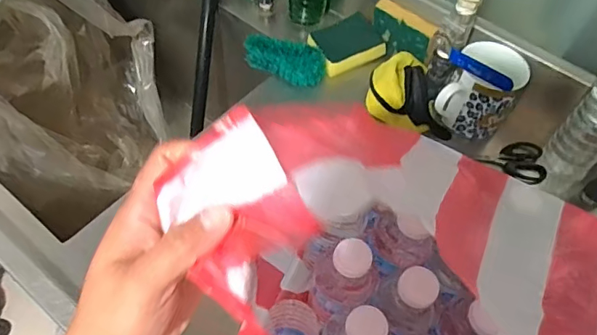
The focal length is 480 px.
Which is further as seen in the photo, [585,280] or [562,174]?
[562,174]

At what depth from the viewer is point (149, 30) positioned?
3.265ft

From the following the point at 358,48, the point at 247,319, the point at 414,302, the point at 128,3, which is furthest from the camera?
the point at 128,3

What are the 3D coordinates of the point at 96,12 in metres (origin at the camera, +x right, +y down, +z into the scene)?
(-0.372, -0.285, 0.889)

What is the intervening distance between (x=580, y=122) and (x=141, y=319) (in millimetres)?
575

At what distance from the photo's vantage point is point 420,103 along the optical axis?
0.668 m

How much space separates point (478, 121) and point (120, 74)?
0.779 meters

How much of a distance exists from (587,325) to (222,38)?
70.9 centimetres

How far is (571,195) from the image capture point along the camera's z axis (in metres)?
0.671

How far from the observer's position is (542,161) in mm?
662

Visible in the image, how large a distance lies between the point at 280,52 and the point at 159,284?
541 mm

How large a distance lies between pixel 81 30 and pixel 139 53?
11.6cm

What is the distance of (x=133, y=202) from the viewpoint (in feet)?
0.796

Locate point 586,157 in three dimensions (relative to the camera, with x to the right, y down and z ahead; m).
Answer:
(0.370, -0.013, 0.621)

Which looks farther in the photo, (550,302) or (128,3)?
(128,3)

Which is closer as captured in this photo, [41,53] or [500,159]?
[500,159]

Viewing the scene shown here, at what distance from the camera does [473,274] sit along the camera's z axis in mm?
328

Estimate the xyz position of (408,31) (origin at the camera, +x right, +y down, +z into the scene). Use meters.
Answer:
(0.160, -0.198, 0.703)

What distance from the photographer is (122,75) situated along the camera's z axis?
107.7cm

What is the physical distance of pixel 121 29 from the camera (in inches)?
36.88

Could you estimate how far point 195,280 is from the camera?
0.787 ft

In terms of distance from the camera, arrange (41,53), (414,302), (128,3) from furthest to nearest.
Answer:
1. (128,3)
2. (41,53)
3. (414,302)

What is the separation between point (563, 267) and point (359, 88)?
17.86 inches
